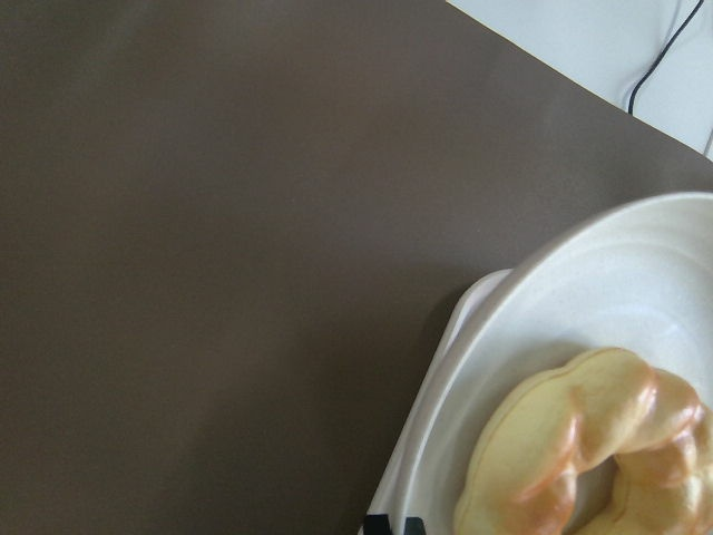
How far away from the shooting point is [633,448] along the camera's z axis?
0.611 feet

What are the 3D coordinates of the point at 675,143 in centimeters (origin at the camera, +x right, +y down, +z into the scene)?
(18.3, -7.3, 29.7)

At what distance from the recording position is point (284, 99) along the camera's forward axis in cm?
25.5

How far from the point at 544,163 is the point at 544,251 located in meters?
0.109

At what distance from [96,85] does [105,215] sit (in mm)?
62

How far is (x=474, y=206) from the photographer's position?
0.868 ft

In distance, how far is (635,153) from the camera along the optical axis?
29.0 centimetres

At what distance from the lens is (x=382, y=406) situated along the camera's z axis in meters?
0.237

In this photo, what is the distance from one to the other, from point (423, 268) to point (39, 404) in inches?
6.94

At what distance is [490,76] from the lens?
280mm

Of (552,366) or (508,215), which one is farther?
(508,215)

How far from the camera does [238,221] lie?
0.239 m

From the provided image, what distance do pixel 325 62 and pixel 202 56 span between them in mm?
60

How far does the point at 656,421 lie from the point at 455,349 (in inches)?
3.31

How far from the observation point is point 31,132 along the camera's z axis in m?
0.228

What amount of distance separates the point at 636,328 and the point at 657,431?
41 millimetres

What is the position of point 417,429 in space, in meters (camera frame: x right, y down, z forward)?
(0.018, 0.047, 0.154)

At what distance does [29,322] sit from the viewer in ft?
0.703

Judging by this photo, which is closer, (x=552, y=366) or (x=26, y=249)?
(x=552, y=366)

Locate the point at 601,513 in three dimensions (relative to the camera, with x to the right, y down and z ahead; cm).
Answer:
(9.8, 9.7, 20.7)

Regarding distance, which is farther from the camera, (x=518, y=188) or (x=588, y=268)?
(x=518, y=188)

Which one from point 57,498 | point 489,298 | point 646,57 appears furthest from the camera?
point 646,57

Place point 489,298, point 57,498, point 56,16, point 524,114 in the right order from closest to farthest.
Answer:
point 489,298
point 57,498
point 56,16
point 524,114
